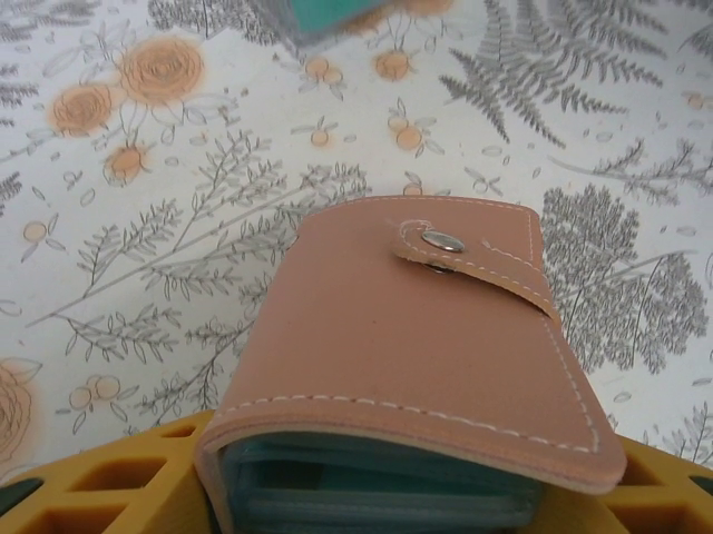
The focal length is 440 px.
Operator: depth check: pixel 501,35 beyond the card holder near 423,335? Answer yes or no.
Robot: yes
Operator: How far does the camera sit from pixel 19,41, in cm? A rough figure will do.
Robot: 22 cm
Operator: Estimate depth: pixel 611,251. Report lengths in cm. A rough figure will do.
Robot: 20 cm
